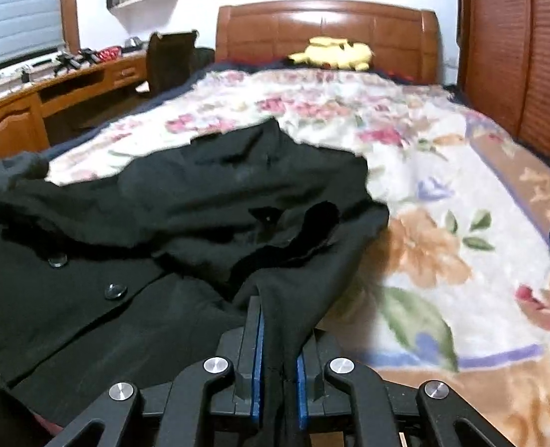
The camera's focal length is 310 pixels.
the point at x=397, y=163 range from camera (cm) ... 59.4
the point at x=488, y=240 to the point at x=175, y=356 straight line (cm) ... 42.0
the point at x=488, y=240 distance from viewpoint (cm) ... 38.1
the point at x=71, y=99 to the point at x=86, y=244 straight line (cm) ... 170.8
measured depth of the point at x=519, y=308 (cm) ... 26.8
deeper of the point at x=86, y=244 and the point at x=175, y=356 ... point at x=86, y=244
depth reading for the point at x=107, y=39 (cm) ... 196.9
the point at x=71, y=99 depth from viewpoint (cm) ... 142.0
